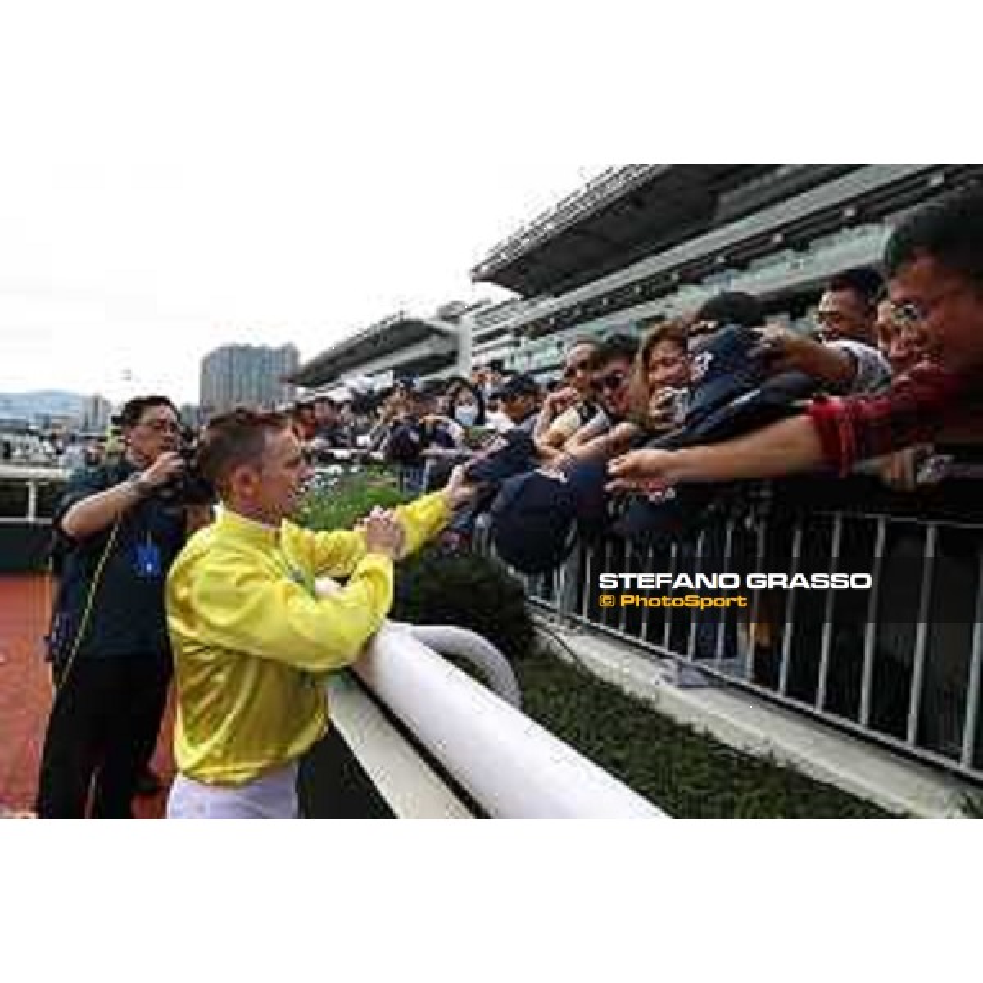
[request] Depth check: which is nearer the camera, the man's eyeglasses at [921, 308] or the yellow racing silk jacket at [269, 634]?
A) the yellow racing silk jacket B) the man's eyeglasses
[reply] B
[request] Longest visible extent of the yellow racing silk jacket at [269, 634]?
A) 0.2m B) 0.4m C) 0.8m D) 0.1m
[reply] C
